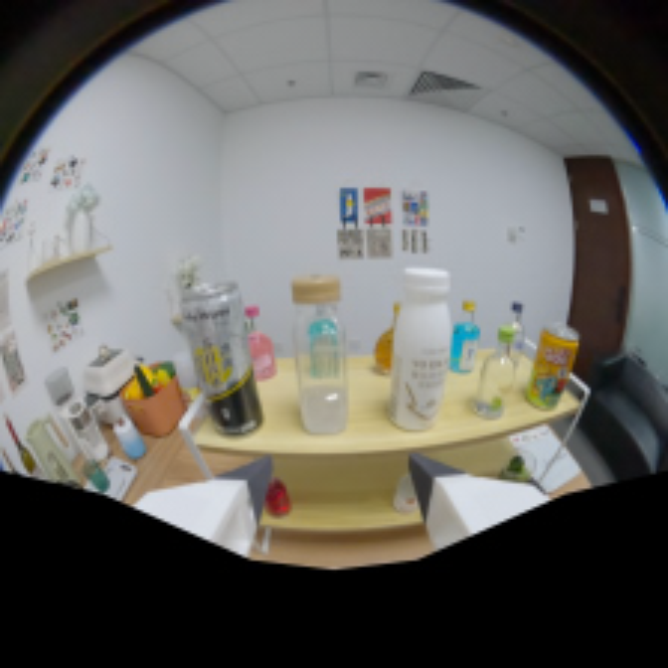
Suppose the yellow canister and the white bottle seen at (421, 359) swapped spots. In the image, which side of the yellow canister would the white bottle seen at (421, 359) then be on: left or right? Right
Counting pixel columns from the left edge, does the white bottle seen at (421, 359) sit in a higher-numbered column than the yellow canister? No
